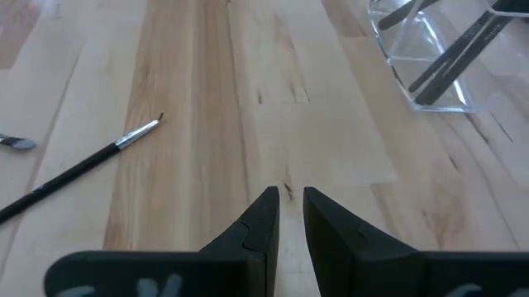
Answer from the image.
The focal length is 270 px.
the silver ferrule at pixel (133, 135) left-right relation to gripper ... Left
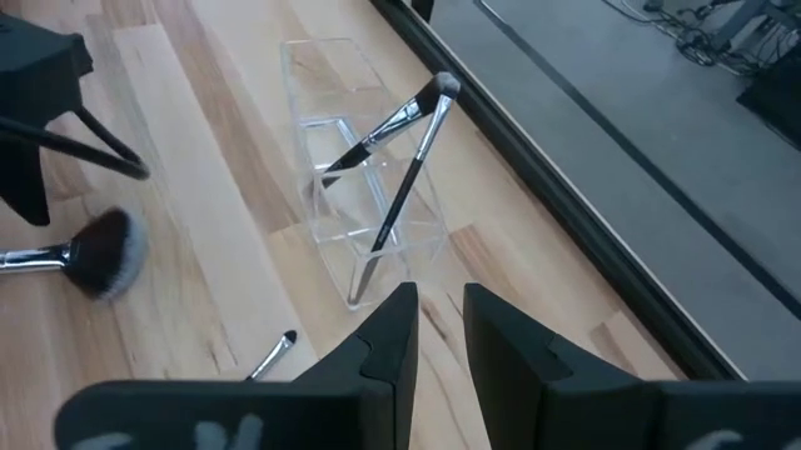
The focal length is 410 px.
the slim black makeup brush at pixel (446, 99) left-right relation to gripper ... Right
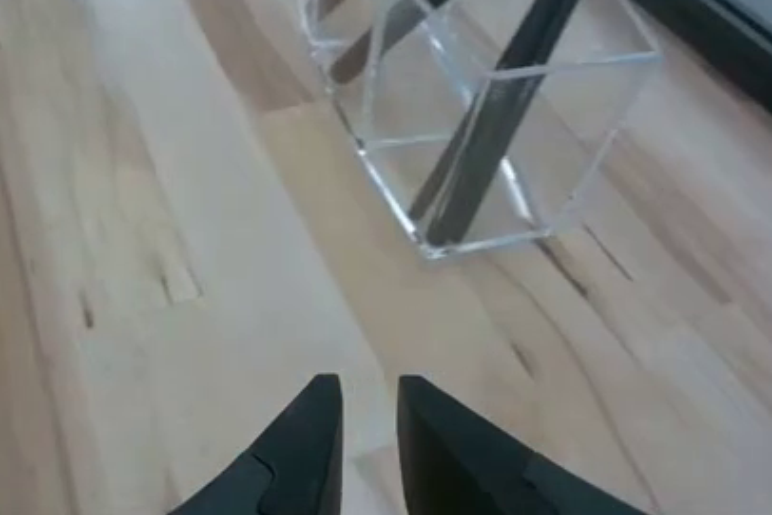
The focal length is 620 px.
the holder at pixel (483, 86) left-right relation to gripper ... Right
